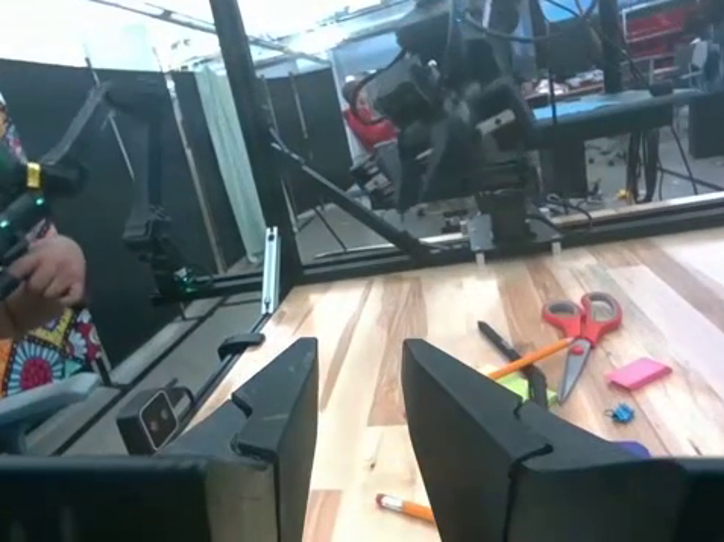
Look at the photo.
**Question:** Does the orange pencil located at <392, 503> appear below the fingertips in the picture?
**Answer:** Yes.

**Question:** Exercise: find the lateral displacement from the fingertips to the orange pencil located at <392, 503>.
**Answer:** Around 4.1cm to the right.

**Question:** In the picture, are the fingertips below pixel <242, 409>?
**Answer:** No.

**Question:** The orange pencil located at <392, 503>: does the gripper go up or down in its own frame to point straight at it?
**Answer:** Go down.

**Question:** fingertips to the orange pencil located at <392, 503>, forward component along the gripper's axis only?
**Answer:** The orange pencil located at <392, 503>: 15.9cm.

